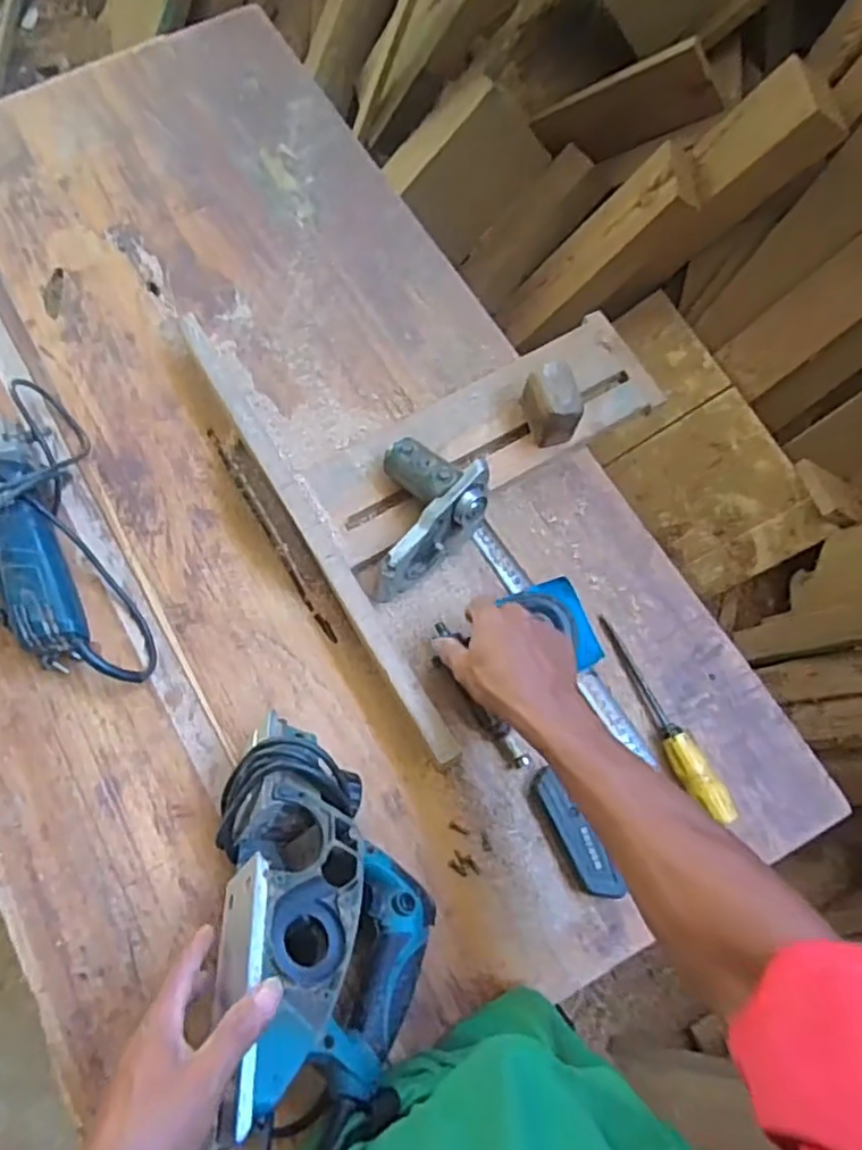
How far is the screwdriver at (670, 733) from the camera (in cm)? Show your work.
Edges: (599, 623), (732, 823)
Actual size across the line of sight ≈ 22.0 cm
Apparent size = √((732 − 599)² + (823 − 623)²) = 240 px
Focal length ≈ 700 px
Distance from the camera = focal length × actual size / apparent size = 700 × 22.0 / 240 = 64.2 cm
